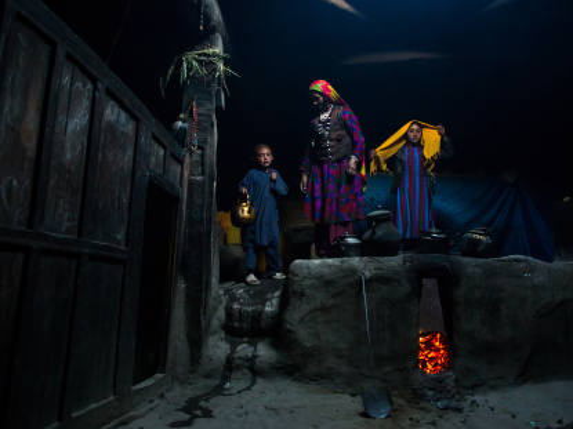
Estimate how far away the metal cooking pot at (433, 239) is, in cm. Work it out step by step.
Endpoints: (417, 242), (449, 242)
Physical size ≈ 34.1 cm
Size in pixels = 449 - 417 = 32 px
Focal length ≈ 500 px
Depth = focal length · physical size / size in pixels = 500 · 34.1 / 32 = 532.8 cm
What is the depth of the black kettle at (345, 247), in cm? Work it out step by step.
Endpoints: (333, 245), (361, 245)
Physical size ≈ 28.2 cm
Size in pixels = 361 - 333 = 28 px
Depth = focal length · physical size / size in pixels = 500 · 28.2 / 28 = 503.6 cm
